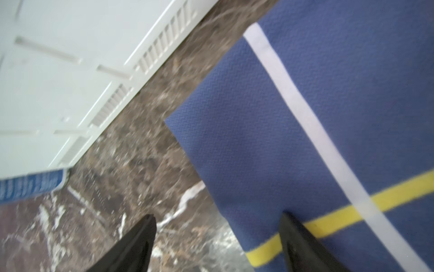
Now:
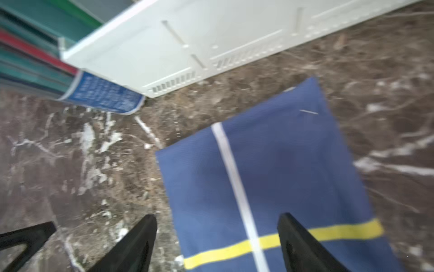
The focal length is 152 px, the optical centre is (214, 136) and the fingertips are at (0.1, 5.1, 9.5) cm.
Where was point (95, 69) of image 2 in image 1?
out of view
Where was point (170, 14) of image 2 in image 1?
out of view
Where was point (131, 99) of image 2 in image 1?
[48, 178]
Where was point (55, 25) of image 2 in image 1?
out of view
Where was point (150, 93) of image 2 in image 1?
[65, 165]
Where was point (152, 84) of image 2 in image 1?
[54, 160]
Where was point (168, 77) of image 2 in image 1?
[62, 150]
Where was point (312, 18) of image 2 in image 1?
[125, 64]
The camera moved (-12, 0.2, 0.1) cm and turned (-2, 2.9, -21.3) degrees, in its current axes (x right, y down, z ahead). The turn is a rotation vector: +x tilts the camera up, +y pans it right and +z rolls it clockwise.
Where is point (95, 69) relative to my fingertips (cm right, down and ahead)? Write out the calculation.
Same point in image 1: out of view, so can't triangulate
Depth ≈ 12.5 cm
Right of the camera ≈ -9.8 cm
Down from the camera ≈ -5.1 cm
From the fingertips = (right, down, depth) - fingertips = (-9.8, -5.1, 12.5) - (0.1, 5.1, 9.5) = (-9.9, -10.2, 3.0) cm
Between the fingers? no
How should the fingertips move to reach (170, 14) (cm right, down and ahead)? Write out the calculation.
Same point in image 1: out of view, so can't triangulate
Depth ≈ 8.9 cm
Right of the camera ≈ -2.6 cm
Down from the camera ≈ -6.7 cm
From the fingertips = (right, down, depth) - fingertips = (-2.6, -6.7, 8.9) - (0.1, 5.1, 9.5) = (-2.7, -11.8, -0.6) cm
Between the fingers? no
